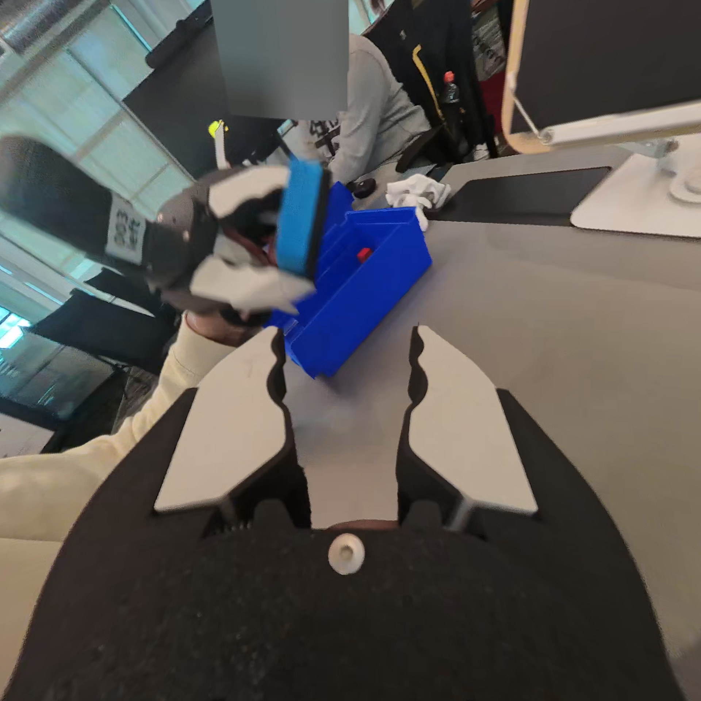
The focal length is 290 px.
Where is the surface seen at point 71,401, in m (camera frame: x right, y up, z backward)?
(-3.288, -0.601, -3.469)

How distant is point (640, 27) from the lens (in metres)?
0.221

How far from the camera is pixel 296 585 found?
0.149ft

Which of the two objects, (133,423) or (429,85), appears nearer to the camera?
(133,423)

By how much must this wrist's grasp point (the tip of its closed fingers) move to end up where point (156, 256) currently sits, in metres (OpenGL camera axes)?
(-0.145, 0.060, -0.078)

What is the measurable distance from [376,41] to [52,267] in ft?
16.521

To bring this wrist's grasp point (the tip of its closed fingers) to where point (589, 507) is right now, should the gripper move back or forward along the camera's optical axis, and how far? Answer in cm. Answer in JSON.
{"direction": "back", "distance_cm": 8.3}

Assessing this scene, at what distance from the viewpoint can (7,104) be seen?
335.1 centimetres

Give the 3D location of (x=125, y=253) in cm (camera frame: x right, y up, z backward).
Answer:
(-16.3, 7.0, -21.3)

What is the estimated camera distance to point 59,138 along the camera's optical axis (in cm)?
362.9

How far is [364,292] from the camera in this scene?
444 mm

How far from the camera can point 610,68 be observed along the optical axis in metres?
0.242

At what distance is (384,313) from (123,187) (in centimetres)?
525.8

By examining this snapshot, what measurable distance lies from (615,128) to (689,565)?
32.1 cm

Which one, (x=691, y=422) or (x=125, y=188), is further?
(x=125, y=188)

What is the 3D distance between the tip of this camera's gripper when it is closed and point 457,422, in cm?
7.6

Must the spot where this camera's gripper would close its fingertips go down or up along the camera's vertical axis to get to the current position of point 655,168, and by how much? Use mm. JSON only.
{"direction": "up", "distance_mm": 210}

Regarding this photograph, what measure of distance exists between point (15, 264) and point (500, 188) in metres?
5.703

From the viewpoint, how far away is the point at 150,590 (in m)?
0.045

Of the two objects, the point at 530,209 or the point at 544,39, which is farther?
the point at 530,209

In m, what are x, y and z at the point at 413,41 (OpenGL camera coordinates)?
(0.229, 1.129, -1.076)

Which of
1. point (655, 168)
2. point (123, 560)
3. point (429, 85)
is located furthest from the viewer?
point (429, 85)

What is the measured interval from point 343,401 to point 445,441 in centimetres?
36.2

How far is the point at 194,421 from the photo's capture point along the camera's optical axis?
78 mm

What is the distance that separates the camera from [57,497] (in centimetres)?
32.6

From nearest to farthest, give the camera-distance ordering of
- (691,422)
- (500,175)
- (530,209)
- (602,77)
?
(691,422) → (602,77) → (530,209) → (500,175)

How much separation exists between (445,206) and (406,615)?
0.676 m
